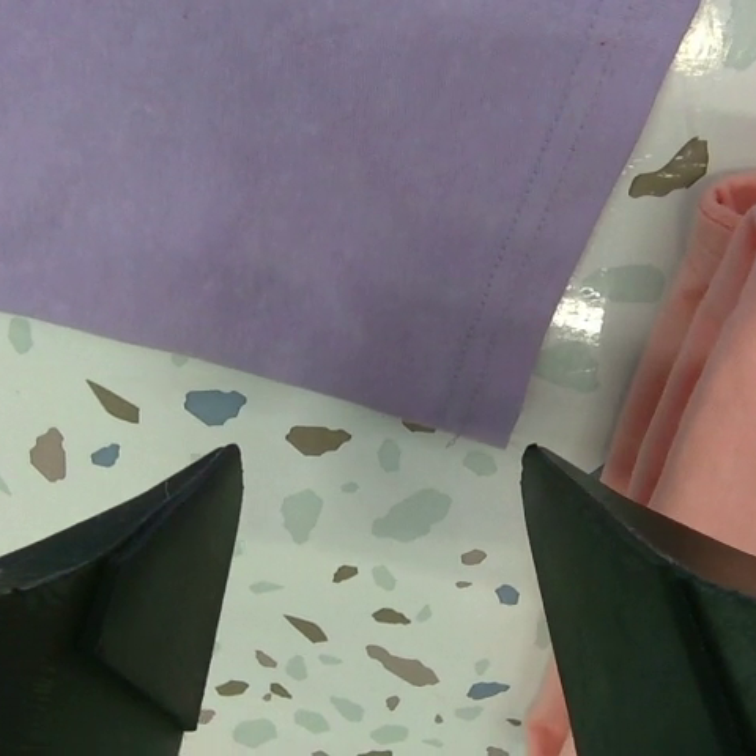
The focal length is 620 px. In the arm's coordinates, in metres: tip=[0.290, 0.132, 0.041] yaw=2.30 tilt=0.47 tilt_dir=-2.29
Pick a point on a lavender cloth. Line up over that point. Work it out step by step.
Lavender cloth: pixel (339, 197)
Spot straight below the gripper: (388, 403)
Error right in the image ≈ -0.012 m
Error up in the image ≈ 0.058 m
Image right, in the arm's axes = (cos(yaw), sin(yaw)) = (cos(2.30), sin(2.30)) = (-0.666, 0.746)
Image up, in the arm's axes = (-sin(yaw), cos(yaw)) = (-0.746, -0.666)
Move = error right × image right + error up × image up = -0.012 × (-0.666, 0.746) + 0.058 × (-0.746, -0.666) = (-0.035, -0.048) m
Target = tip + move = (0.290, 0.132) + (-0.035, -0.048) = (0.255, 0.084) m
Distance to move = √((-0.035)² + (-0.048)²) = 0.059 m
Lined up before moving (within 0.02 m)? 0.059 ≥ 0.02, so no
